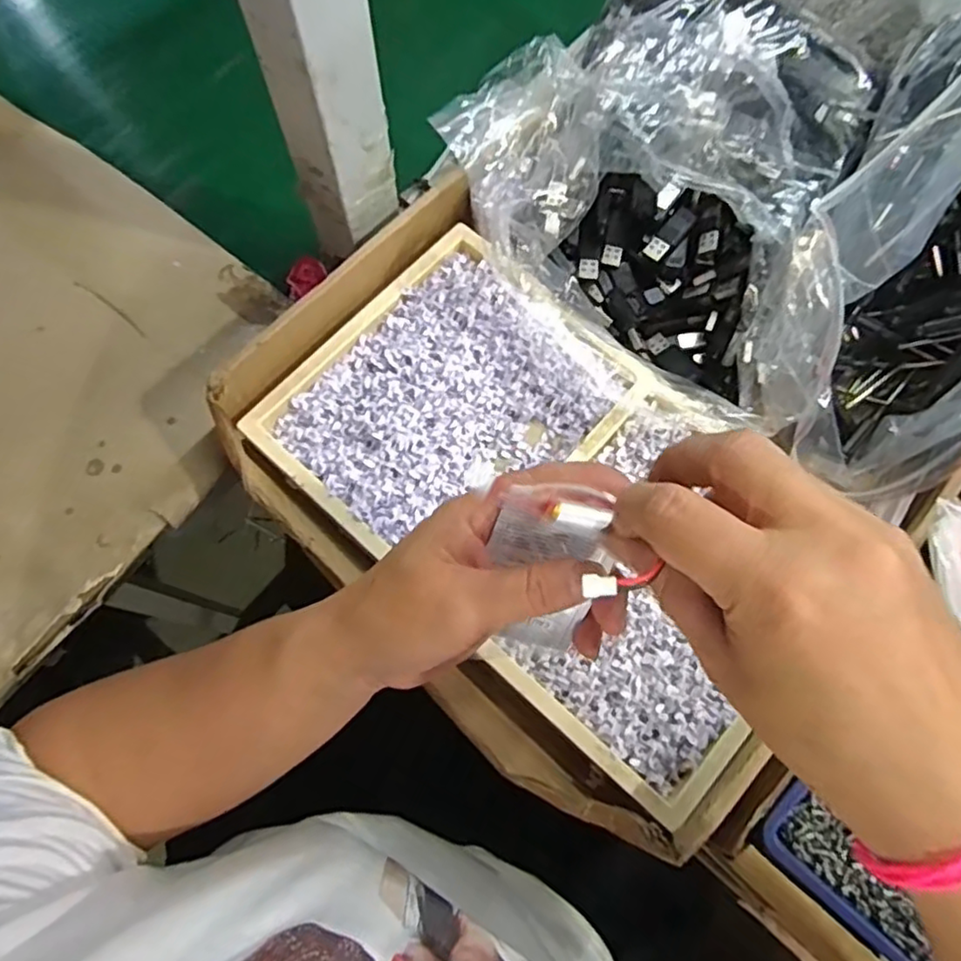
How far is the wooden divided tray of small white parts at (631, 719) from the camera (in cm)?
39.0
